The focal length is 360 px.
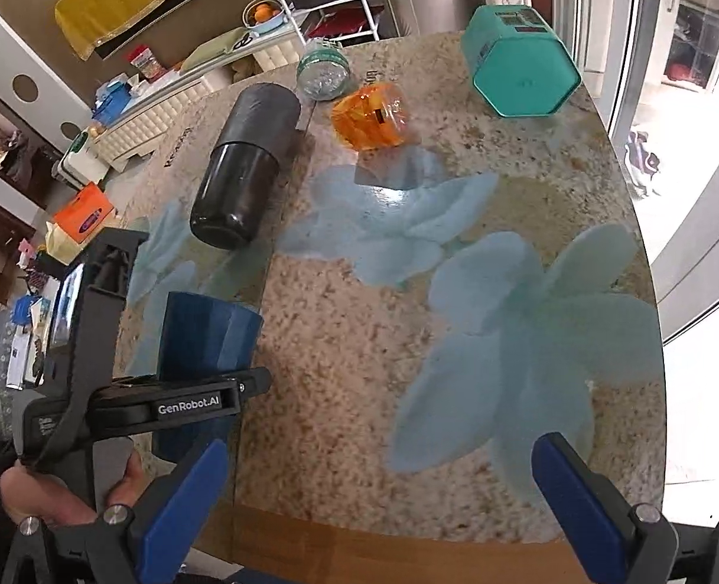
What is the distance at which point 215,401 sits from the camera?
0.583ft

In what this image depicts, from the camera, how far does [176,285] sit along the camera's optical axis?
0.367 m

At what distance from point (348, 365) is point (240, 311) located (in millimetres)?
91

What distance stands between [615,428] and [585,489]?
0.168 meters

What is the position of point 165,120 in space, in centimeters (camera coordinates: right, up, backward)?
(-120.0, 108.7, -183.7)

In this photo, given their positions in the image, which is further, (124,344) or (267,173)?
(124,344)

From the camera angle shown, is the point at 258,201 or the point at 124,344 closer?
the point at 258,201

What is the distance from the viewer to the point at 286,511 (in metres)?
0.234

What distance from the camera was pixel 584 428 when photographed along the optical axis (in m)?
0.195

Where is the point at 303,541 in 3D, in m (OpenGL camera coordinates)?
(-0.045, -0.183, -0.221)

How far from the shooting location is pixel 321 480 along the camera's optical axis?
0.777ft

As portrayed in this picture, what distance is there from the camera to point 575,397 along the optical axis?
0.205 m

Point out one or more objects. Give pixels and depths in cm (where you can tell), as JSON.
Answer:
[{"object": "teal hexagonal box", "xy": [521, 63], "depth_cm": 25.6}, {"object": "black bottle", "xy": [243, 167], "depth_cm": 31.3}, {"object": "orange container", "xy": [373, 117], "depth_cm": 29.5}, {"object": "flower-patterned table", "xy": [356, 344], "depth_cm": 27.2}, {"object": "clear jar", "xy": [322, 70]}]

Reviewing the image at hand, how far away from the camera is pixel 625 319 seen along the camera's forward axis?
0.213 meters

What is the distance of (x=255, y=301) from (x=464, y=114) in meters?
0.281

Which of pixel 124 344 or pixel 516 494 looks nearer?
pixel 516 494

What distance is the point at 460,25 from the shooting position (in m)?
1.151

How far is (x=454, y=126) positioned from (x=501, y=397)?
0.264 metres
